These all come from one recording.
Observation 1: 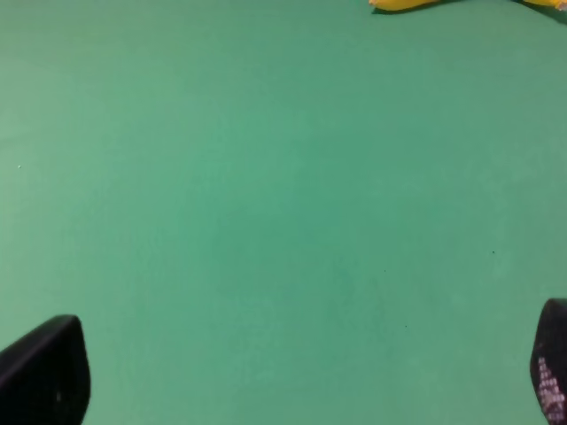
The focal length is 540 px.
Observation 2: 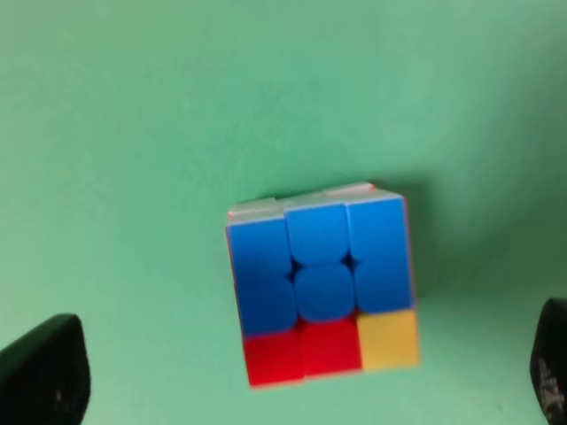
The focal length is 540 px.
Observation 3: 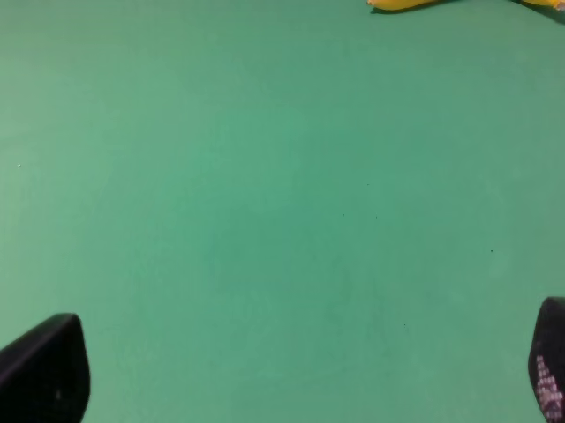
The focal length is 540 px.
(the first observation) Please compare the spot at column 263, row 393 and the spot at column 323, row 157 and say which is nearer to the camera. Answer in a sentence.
For the spot at column 263, row 393 versus the spot at column 323, row 157, closer to the camera is the spot at column 263, row 393.
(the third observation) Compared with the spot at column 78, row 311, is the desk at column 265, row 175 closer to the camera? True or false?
false
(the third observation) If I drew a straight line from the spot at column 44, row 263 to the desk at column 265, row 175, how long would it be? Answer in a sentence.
From the spot at column 44, row 263 to the desk at column 265, row 175 it is 178 mm.
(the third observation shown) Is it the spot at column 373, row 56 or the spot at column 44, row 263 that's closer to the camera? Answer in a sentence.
The spot at column 373, row 56 and the spot at column 44, row 263 differ in depth, and the closer of them is the spot at column 44, row 263.
